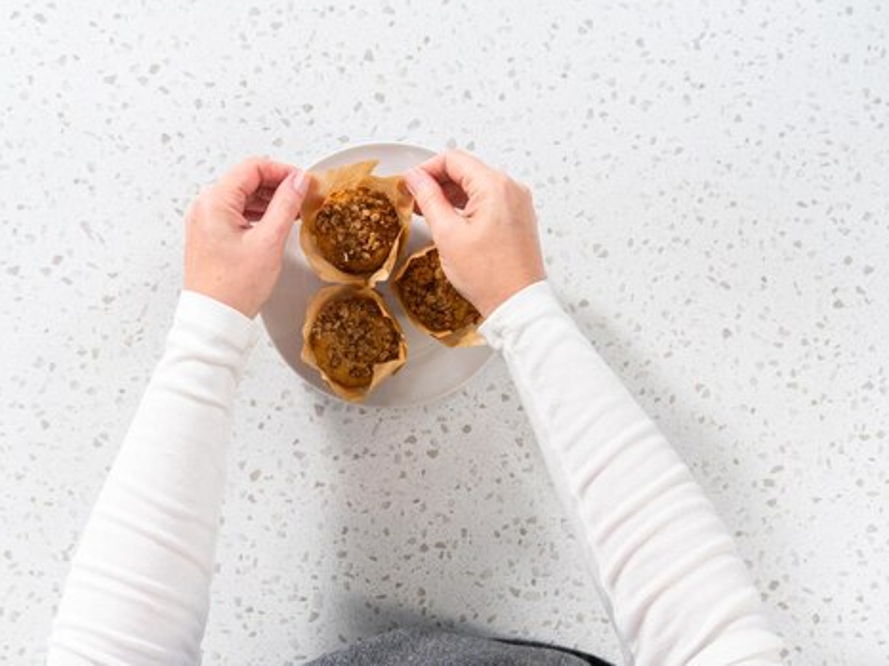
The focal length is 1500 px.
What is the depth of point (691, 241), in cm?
104.8
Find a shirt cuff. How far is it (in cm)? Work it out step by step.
Pixel: (519, 312)
Edge pixels: (483, 336), (552, 291)
Apparent size = sqrt((552 - 483)**2 + (336 - 291)**2) = 82 px
True size ~ 5.1 cm
Depth = focal length * true size / apparent size = 1500 * 5.1 / 82 = 93.3 cm
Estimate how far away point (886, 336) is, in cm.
105.5
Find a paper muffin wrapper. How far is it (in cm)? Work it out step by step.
Pixel: (353, 182)
Edge pixels: (330, 281), (372, 161)
Apparent size = sqrt((372 - 330)**2 + (281 - 161)**2) = 127 px
True size ~ 8.3 cm
Depth = focal length * true size / apparent size = 1500 * 8.3 / 127 = 98.0 cm
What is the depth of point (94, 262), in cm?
104.8
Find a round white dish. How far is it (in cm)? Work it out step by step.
Pixel: (420, 348)
Edge pixels: (319, 161), (407, 405)
Apparent size = sqrt((407 - 319)**2 + (405 - 161)**2) = 259 px
True size ~ 17.4 cm
Depth = focal length * true size / apparent size = 1500 * 17.4 / 259 = 100.8 cm
